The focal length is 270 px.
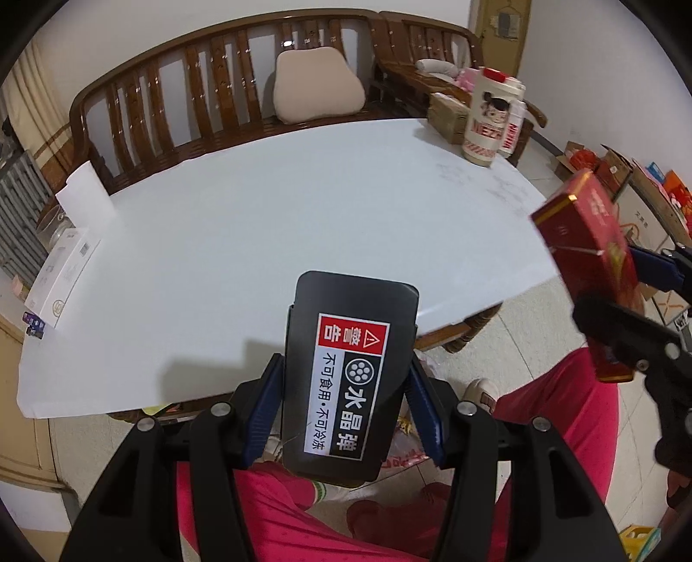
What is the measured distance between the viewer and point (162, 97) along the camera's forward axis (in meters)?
0.796

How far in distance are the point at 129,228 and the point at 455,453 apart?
510 millimetres

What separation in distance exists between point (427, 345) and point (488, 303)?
1.142ft

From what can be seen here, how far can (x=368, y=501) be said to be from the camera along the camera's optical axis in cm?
52.2

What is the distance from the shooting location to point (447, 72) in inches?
39.57

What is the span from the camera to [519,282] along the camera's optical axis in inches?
11.13

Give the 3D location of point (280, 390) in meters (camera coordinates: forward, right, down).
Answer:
(0.103, -0.026, 0.042)

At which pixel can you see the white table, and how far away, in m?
(260, 225), 0.327 m

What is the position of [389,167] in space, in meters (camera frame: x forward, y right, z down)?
(0.398, 0.074, -0.201)

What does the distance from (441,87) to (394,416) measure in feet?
3.735

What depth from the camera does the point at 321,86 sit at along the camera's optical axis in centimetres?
91.2

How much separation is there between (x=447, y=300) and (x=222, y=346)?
239mm

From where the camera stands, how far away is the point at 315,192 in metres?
0.362

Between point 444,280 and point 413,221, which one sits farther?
point 413,221

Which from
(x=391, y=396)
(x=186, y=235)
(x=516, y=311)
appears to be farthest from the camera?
(x=516, y=311)

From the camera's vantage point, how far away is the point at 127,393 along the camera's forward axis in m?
0.205

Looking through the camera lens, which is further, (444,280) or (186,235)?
(186,235)

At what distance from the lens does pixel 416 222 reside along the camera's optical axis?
32.9cm
